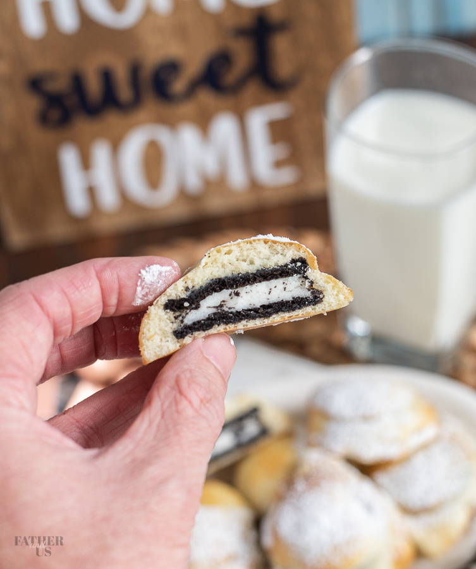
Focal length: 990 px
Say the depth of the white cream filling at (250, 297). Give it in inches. 12.2 inches
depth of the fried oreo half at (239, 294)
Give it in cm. 30.9 centimetres
